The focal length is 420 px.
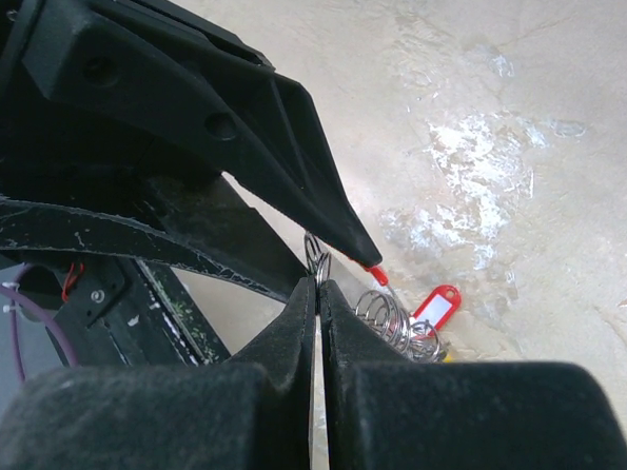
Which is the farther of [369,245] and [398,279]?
[398,279]

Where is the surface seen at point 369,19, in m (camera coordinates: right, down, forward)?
(0.055, -0.213, 0.408)

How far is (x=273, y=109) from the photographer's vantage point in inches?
5.86

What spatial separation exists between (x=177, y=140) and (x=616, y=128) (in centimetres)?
32.6

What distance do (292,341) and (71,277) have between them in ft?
1.496

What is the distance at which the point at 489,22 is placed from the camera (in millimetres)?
359

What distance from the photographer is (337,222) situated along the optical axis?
14.6 centimetres

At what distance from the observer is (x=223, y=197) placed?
0.180m

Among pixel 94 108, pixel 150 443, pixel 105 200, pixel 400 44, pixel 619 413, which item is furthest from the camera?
pixel 400 44

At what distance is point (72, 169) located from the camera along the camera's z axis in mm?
131

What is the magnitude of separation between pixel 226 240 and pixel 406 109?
10.52 inches

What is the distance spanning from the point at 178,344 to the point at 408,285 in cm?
22.6

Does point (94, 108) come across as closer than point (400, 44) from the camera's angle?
Yes

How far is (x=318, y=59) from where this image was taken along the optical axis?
41.9cm

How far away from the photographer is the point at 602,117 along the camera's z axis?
30.6 centimetres

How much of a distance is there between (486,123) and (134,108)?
30.6cm

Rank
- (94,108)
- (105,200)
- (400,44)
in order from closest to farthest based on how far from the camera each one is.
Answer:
(94,108) < (105,200) < (400,44)

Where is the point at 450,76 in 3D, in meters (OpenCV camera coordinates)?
(0.120, -0.139, 0.361)

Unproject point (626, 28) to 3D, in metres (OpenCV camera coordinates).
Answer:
(0.242, -0.159, 0.315)

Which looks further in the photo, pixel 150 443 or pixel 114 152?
pixel 114 152

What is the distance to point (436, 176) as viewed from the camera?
343 mm

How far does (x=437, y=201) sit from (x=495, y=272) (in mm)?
72

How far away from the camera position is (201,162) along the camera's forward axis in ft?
0.570
